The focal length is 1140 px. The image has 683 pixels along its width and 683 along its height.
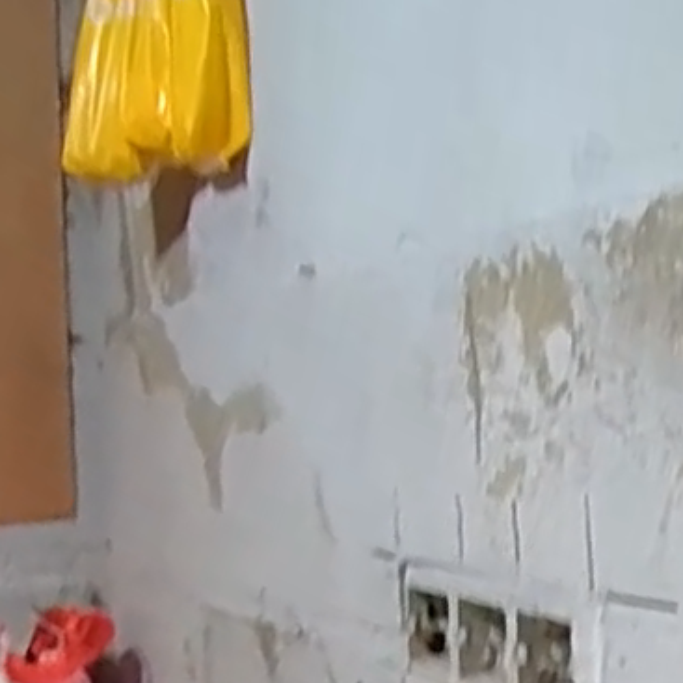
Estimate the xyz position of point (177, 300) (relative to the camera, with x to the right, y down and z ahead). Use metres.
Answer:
(-0.233, -0.059, 1.637)

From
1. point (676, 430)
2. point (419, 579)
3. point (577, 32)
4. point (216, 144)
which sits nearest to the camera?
point (676, 430)

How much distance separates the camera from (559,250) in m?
0.871

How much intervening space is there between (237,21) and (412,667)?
0.788 m

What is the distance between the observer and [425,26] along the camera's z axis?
102.0 centimetres

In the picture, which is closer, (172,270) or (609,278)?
(609,278)

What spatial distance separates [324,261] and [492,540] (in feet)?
1.307

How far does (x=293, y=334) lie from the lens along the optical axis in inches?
50.90

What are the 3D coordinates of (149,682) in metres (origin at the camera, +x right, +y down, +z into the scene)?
(-0.285, 0.506, 1.706)

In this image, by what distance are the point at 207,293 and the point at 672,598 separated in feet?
2.885

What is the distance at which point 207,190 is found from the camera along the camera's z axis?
154.0 cm

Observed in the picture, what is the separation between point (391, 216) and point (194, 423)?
0.595 m

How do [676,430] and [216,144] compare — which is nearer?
[676,430]

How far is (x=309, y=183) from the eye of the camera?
1244 millimetres

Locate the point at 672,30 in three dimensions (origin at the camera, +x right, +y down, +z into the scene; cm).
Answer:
(22.3, -21.0, 76.2)

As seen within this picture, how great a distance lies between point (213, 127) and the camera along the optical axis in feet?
4.585

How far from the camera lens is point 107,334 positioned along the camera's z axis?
1.989m

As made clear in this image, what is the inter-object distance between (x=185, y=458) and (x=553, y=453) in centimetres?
84.8

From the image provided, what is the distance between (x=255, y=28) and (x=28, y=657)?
3.353ft

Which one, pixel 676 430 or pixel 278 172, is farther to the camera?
pixel 278 172

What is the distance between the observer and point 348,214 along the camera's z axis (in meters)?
1.155

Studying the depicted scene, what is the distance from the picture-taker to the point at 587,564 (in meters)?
0.851

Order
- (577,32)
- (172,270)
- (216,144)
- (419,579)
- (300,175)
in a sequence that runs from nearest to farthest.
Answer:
1. (577,32)
2. (419,579)
3. (300,175)
4. (216,144)
5. (172,270)
